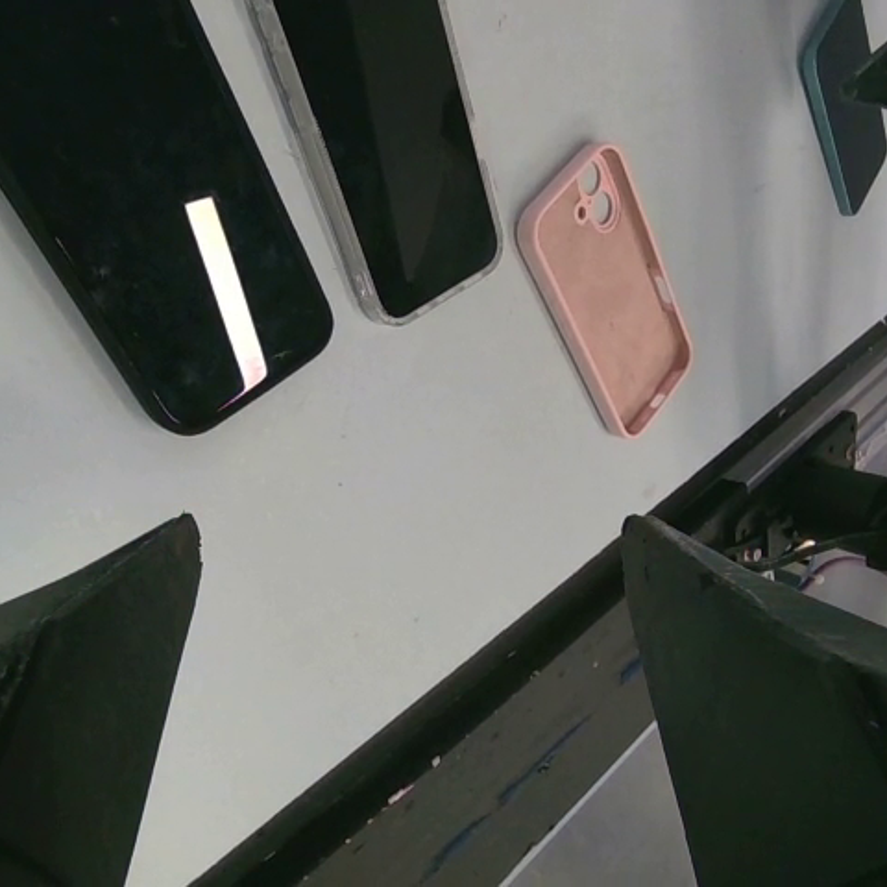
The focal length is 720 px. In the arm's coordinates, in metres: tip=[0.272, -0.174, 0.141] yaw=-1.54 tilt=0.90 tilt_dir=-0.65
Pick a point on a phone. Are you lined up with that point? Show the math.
Phone: at (97, 106)
Going straight down, the gripper lands at: (187, 439)
Gap right in the picture ≈ -0.020 m
Gap up in the picture ≈ 0.103 m
Picture right, in the arm's axes = (cos(yaw), sin(yaw)) = (cos(-1.54), sin(-1.54)) = (0.031, -1.000)
Picture up, in the arm's axes = (-sin(yaw), cos(yaw)) = (1.000, 0.031)
Move = gap right × picture right + gap up × picture up = -0.020 × (0.031, -1.000) + 0.103 × (1.000, 0.031) = (0.102, 0.023) m
Goal = tip + move = (0.272, -0.174) + (0.102, 0.023) = (0.374, -0.151) m
Distance to move = √(0.102² + 0.023²) = 0.105 m
Lined up (within 0.02 m)? 0.105 ≥ 0.02, so no
